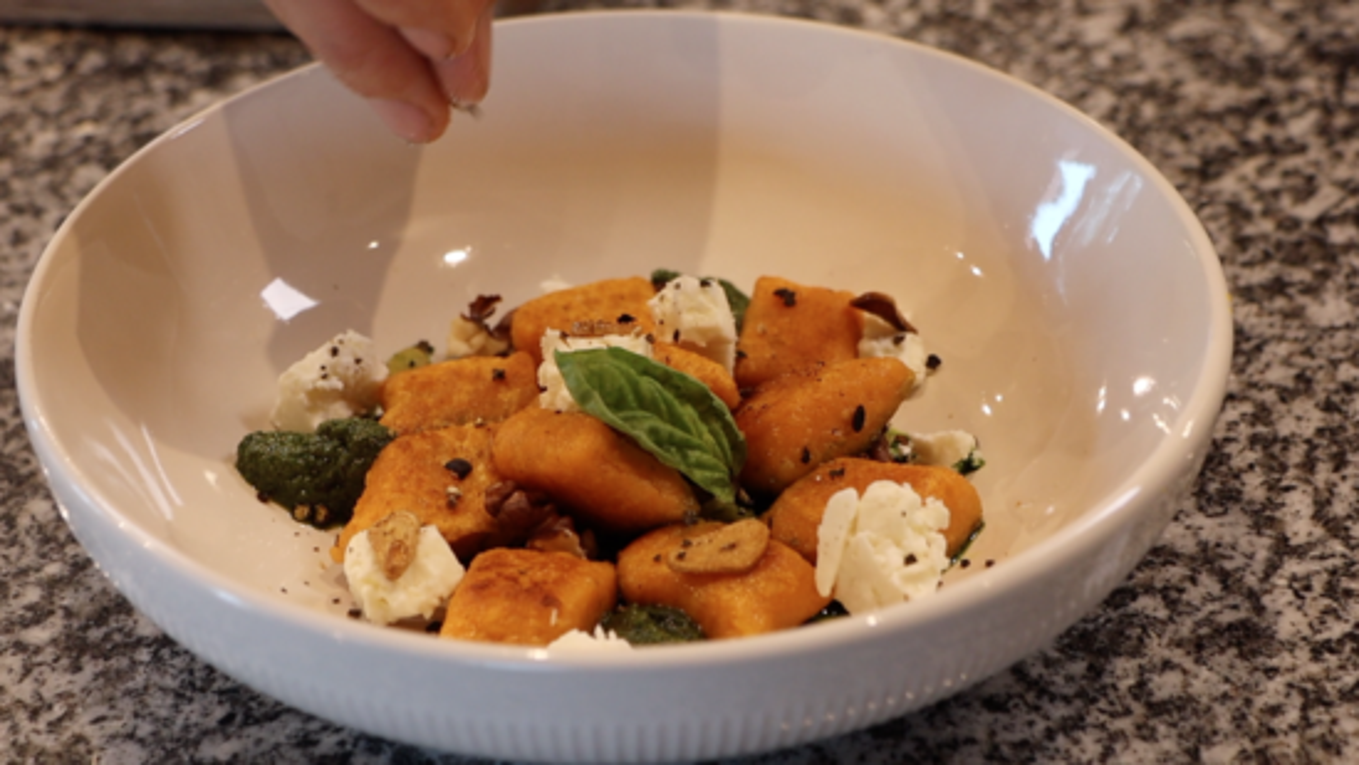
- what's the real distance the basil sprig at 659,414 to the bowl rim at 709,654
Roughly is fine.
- 3in
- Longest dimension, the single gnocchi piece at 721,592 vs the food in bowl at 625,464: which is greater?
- the food in bowl
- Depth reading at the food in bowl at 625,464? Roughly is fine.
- 14in
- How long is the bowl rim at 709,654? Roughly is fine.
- 8in
